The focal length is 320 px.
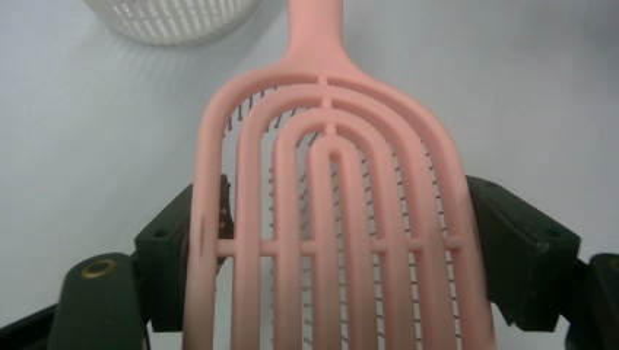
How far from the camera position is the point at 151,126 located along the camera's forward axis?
0.635 ft

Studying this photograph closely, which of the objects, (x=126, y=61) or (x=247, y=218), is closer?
(x=247, y=218)

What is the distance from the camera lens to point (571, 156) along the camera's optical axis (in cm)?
20.7

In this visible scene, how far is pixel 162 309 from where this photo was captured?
0.067 metres

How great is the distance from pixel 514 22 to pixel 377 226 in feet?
0.852

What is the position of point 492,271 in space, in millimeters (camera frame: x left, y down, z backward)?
(-42, 22, -71)

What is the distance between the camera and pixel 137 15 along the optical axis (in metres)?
0.187

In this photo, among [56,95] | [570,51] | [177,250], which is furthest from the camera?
[570,51]

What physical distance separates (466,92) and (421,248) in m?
0.184

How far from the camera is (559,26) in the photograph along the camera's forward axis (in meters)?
0.248

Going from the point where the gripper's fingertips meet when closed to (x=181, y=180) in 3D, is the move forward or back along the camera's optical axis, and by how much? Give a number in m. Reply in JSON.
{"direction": "forward", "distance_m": 0.070}

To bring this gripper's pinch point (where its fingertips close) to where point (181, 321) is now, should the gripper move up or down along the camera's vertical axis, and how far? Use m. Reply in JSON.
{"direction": "down", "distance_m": 0.025}

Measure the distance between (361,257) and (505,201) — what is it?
0.036 m

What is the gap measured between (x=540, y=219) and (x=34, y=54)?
283mm

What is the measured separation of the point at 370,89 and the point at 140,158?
15.1 centimetres

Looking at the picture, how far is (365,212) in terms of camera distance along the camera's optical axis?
7.5 cm

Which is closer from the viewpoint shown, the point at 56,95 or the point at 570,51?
the point at 56,95

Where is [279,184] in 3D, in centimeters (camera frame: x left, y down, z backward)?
(0.6, 0.2, -7.1)

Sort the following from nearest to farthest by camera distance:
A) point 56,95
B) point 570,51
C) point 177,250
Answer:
point 177,250 → point 56,95 → point 570,51

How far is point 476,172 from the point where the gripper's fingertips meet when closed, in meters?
0.128

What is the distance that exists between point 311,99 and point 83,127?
174 mm

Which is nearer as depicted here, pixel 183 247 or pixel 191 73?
pixel 183 247

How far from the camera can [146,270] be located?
65mm

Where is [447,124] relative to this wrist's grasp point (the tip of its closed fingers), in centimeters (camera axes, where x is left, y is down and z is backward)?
(-8.1, -4.0, -9.6)

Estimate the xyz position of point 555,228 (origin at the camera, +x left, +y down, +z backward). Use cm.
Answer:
(-4.9, 1.1, -6.3)

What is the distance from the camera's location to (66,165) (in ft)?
0.594

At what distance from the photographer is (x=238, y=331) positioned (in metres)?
0.062
